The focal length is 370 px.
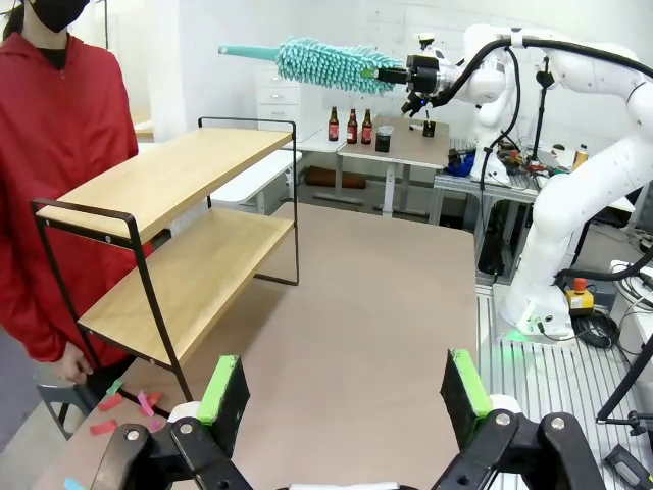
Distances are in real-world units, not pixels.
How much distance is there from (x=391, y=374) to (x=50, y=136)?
29.16 inches

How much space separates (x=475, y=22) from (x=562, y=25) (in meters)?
0.84

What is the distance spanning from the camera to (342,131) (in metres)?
2.19

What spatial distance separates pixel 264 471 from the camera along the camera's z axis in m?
0.45

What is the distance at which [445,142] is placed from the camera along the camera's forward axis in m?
2.22

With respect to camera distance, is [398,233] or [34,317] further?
[398,233]

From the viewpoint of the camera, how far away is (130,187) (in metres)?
0.42

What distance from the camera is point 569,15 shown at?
234.4 cm

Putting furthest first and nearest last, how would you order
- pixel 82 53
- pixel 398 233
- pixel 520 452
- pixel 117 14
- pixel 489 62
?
1. pixel 117 14
2. pixel 398 233
3. pixel 489 62
4. pixel 82 53
5. pixel 520 452

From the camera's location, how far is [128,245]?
31.8 cm

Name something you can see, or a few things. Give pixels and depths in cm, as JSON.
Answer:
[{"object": "turquoise duster", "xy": [333, 63], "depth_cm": 75.2}]

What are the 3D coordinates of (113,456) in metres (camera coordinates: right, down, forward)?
(-0.061, 0.057, 0.079)

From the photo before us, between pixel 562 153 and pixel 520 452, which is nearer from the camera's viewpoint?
pixel 520 452

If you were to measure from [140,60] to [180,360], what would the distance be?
3011 mm

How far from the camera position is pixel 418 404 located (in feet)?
1.82

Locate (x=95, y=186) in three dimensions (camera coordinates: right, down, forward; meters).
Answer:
(-0.322, -0.089, 0.426)

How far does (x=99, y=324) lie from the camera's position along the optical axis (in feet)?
1.50

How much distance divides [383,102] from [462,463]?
3612 mm
